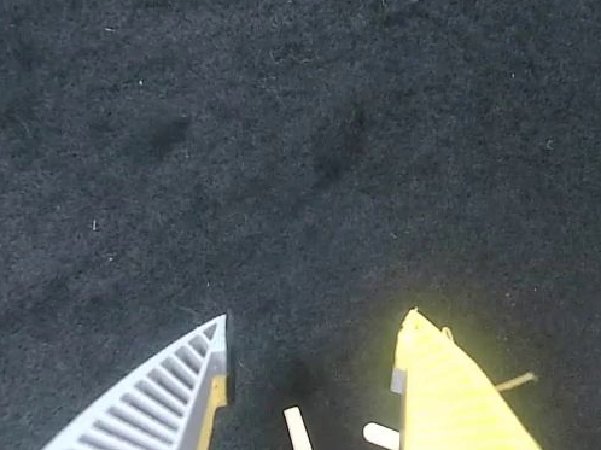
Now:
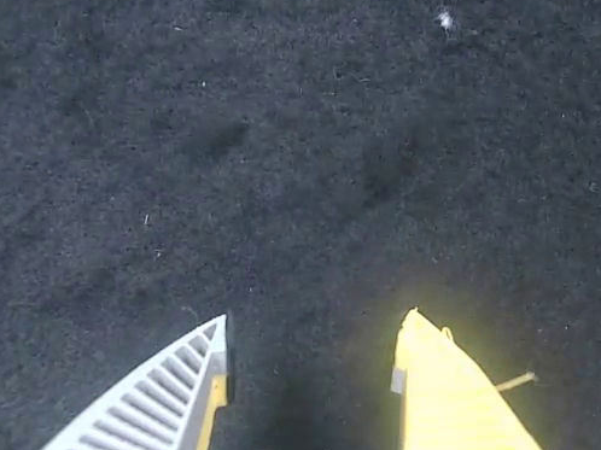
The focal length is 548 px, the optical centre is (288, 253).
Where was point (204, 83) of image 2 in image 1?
[141, 82]
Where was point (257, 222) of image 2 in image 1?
[208, 216]
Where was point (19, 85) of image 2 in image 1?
out of view
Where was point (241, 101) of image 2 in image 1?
[181, 96]
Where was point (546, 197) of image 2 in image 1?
[502, 159]
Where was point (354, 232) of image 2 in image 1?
[308, 215]
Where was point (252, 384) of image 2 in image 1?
hidden
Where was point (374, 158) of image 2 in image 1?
[322, 139]
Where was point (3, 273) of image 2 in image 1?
out of view
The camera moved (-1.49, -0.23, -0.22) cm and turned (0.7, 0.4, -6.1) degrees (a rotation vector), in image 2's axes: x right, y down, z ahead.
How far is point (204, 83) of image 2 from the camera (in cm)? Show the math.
Match in image 1: (141, 82)
Lens distortion: small
Without the rotation = (141, 82) rotated by (-0.7, -0.4, 6.1) degrees = (156, 74)
Parallax in x = 156 - 204 = -48 px
Pixels from centre = 156 - 288 = -132 px
Depth = (focal length · move right - pixels from centre · move ahead) / parallax = (548 · (-1.49) - (-132) · (-0.22)) / (-48) = (-816.52 - 29.04) / (-48) = -845.56 / (-48) = 17.6 cm
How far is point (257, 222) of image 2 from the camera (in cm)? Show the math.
Match in image 1: (208, 216)
Lens distortion: small
Without the rotation = (208, 216) rotated by (-0.7, -0.4, 6.1) degrees = (208, 214)
Parallax in x = 208 - 257 = -49 px
Pixels from centre = 208 - 288 = -80 px
Depth = (focal length · move right - pixels from centre · move ahead) / parallax = (548 · (-1.49) - (-80) · (-0.22)) / (-49) = (-816.52 - 17.6) / (-49) = -834.12 / (-49) = 17.0 cm
